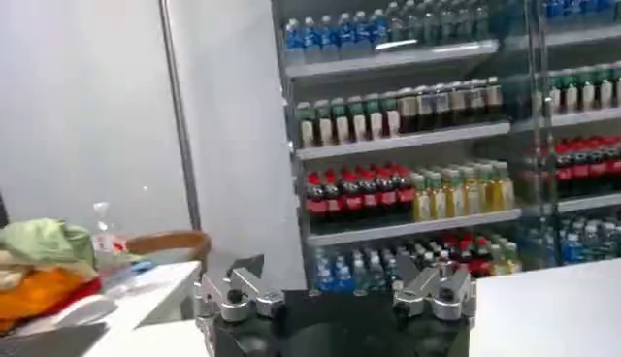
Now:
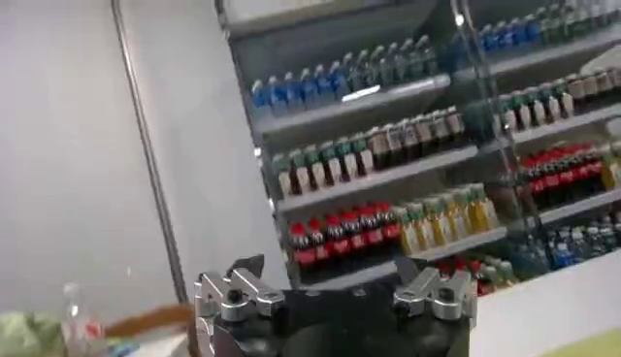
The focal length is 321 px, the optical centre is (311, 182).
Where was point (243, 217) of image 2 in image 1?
[260, 159]
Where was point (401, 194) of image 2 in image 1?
[421, 160]
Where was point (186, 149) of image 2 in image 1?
[212, 83]
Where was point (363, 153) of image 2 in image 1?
[390, 113]
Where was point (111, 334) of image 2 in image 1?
[133, 251]
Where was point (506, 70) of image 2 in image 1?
[564, 43]
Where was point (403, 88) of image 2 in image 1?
[445, 49]
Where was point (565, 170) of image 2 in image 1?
[598, 161]
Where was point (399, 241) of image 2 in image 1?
[411, 206]
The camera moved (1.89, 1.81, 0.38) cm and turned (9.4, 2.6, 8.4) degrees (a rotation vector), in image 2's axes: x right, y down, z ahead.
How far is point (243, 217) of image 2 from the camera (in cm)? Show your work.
Match in image 1: (260, 159)
Lens distortion: small
Without the rotation = (260, 159) rotated by (-9.4, -2.6, -8.4) degrees = (246, 221)
Disparity in y = 221 − 217 = 4 px, too small to triangulate
Depth ≈ 183.7 cm
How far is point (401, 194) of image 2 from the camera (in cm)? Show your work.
Match in image 1: (421, 160)
Lens distortion: small
Without the rotation = (421, 160) rotated by (-9.4, -2.6, -8.4) degrees = (404, 198)
Disparity in y = 198 − 194 = 4 px, too small to triangulate
Depth ≈ 170.0 cm
